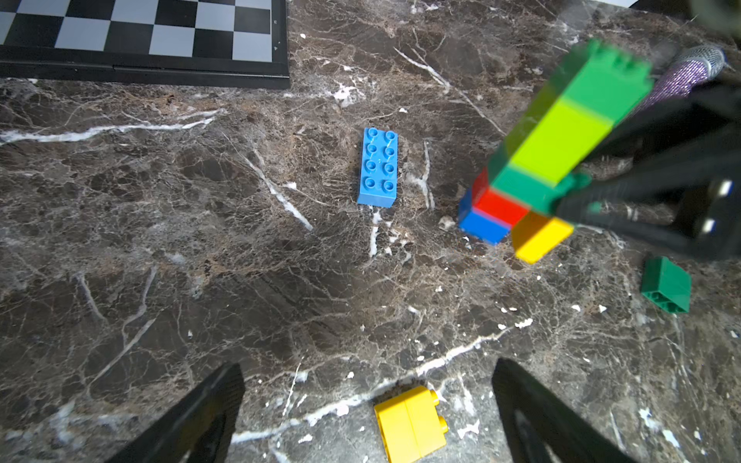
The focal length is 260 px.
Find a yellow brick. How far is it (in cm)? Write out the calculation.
Position in the image: (538, 232)
Opposite edges: (525, 216), (551, 249)
Apparent size = √((551 − 525)² + (249 − 216)²) = 42 px
Physical size ≈ 3.1 cm
Distance = focal length × physical size / apparent size = 260 × 3.1 / 42 = 19.2 cm
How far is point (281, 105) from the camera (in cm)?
25.3
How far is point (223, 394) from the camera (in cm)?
8.3
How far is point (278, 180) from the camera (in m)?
0.227
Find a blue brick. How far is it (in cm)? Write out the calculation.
Position in the image: (379, 166)
Opposite edges: (376, 205), (383, 131)
Apparent size = √((383 − 376)² + (205 − 131)²) = 74 px
Physical size ≈ 6.7 cm
Distance = focal length × physical size / apparent size = 260 × 6.7 / 74 = 23.5 cm
